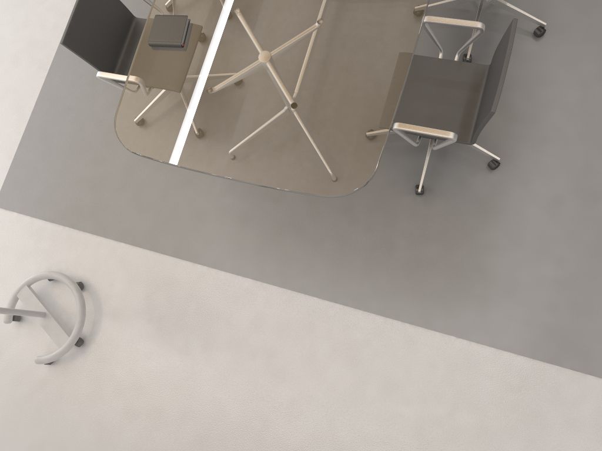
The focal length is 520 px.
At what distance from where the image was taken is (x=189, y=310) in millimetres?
3008

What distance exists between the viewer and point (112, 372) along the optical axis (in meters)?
3.02

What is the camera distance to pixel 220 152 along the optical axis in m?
2.38

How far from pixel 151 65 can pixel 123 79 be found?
0.21 metres

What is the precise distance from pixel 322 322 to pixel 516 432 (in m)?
1.08

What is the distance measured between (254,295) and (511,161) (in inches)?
62.2

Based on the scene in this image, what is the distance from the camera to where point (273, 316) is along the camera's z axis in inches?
114

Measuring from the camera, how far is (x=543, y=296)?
260 centimetres

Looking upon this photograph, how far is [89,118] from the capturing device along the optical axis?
347 cm

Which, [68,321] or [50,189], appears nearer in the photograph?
[68,321]

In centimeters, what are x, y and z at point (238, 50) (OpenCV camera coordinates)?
(-30, -83, 248)

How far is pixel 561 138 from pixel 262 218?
168 centimetres

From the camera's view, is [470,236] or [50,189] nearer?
[470,236]

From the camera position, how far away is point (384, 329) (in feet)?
8.99

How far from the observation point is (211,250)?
10.0 ft

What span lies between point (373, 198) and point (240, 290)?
0.92 m

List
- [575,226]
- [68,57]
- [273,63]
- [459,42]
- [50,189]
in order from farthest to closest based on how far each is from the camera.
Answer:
[68,57] → [50,189] → [459,42] → [575,226] → [273,63]

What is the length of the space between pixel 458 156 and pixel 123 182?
2.04 meters

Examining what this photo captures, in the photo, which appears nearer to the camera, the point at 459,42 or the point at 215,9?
the point at 215,9

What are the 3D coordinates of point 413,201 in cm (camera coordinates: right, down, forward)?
(62, -13, 286)

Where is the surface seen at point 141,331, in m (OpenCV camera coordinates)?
(-0.93, 0.62, 3.04)

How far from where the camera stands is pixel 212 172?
236 cm

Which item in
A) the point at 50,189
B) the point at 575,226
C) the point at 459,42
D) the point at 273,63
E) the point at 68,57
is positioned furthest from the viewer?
the point at 68,57
